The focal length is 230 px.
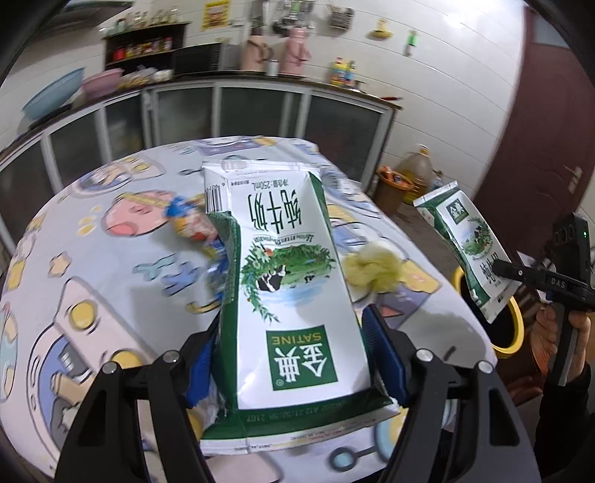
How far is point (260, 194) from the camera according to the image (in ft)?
0.410

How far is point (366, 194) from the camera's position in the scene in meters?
1.476

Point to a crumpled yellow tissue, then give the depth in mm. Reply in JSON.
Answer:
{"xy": [372, 267], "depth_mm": 304}

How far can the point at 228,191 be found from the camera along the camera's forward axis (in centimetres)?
12.3

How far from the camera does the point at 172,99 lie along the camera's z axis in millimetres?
1205

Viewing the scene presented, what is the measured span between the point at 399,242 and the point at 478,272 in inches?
8.36

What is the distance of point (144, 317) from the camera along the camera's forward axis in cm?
21.4

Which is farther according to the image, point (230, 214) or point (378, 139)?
point (378, 139)

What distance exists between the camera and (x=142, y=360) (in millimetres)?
179

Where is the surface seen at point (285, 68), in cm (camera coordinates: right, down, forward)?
(-9.1, -133.8, 125.1)

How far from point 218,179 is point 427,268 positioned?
0.371 meters

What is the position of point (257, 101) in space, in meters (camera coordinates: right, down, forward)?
(-0.247, -0.934, 1.173)

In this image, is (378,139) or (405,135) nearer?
(378,139)

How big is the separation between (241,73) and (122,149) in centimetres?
107.5

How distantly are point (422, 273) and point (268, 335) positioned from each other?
346 mm

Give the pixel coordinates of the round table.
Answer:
(93, 259)

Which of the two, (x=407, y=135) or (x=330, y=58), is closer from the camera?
(x=330, y=58)

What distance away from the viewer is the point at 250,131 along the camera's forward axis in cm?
131.9

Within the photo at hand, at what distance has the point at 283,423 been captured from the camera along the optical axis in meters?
0.063
